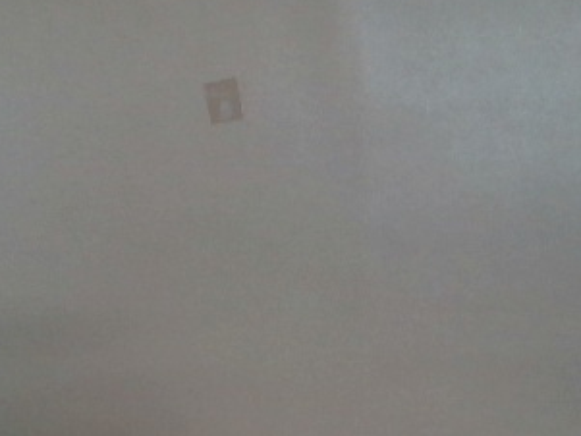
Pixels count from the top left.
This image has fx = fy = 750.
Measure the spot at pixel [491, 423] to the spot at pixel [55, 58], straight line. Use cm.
roughly 42.3 cm

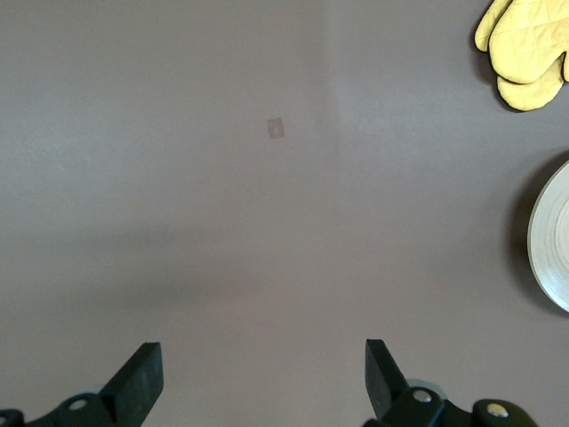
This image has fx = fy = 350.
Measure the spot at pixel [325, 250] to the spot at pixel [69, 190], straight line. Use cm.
roughly 41.8 cm

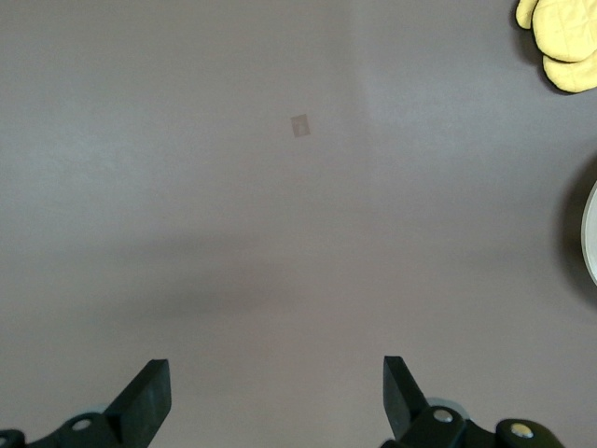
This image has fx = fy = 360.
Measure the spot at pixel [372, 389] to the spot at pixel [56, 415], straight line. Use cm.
roughly 54.2 cm

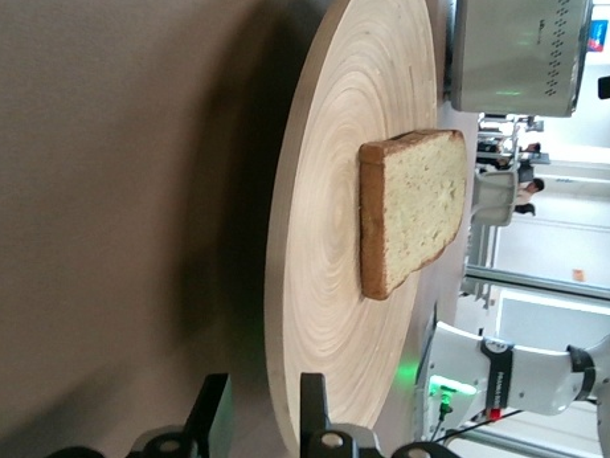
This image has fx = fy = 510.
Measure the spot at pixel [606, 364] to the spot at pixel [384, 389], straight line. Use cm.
roughly 62.5 cm

